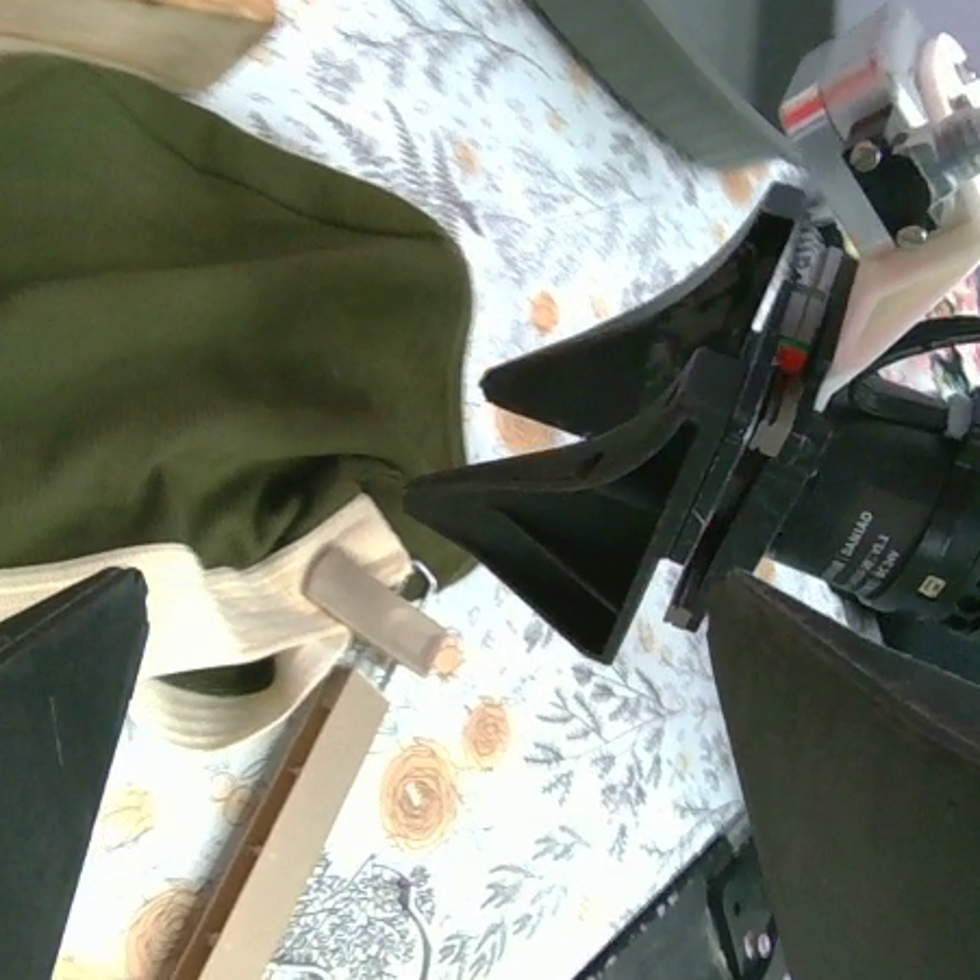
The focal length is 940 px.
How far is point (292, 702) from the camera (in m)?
0.289
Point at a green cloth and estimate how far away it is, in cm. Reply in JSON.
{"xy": [35, 290], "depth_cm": 26.4}
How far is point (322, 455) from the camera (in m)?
0.326
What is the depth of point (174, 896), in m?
0.286
